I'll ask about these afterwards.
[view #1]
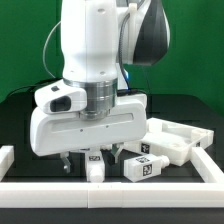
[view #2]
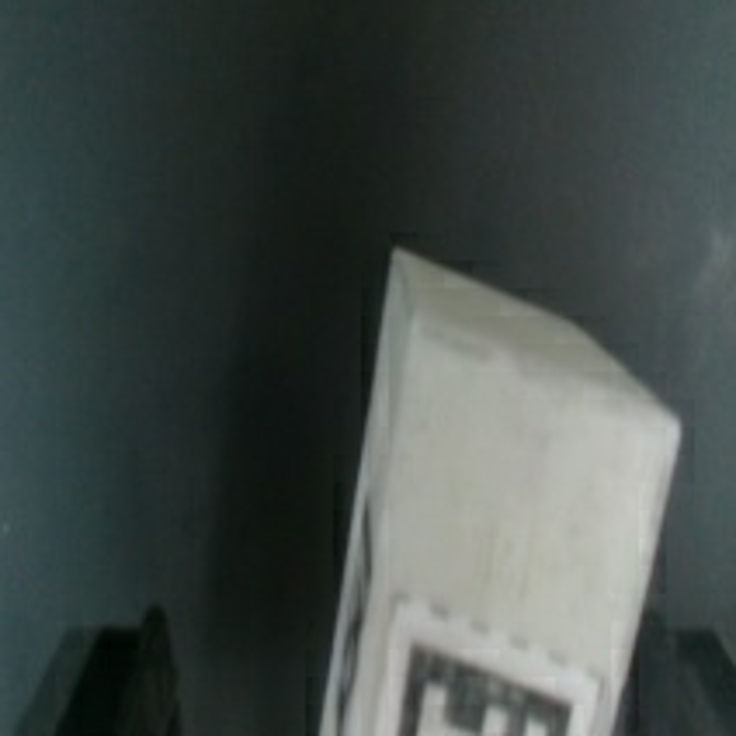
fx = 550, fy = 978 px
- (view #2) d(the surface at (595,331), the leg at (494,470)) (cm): 4
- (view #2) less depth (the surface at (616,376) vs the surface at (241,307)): surface at (616,376)
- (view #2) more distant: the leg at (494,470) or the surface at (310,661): surface at (310,661)
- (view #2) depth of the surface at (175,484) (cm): 9
